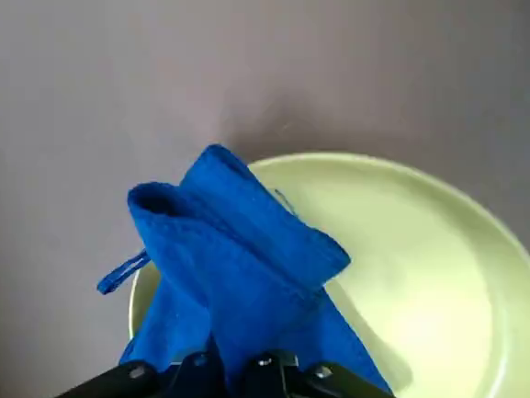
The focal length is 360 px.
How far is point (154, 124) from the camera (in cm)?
16.6
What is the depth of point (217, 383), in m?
0.11
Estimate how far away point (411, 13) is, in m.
0.13
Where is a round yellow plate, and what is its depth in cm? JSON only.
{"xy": [445, 296], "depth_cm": 15.9}
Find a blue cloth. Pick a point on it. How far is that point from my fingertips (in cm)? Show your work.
Where the fingertips would meet: at (241, 330), depth ≈ 15.6 cm
Blue cloth: at (246, 270), depth ≈ 14.1 cm
Ahead = object depth − fingertip depth = 14.1 − 15.6 = -1.5 cm
Right of the fingertips ≈ 0.3 cm
Down from the fingertips ≈ -2.9 cm
Total distance = √(ahead² + right² + down²) = √((-1.5)² + 0.3² + (-2.9)²) = 3.3 cm
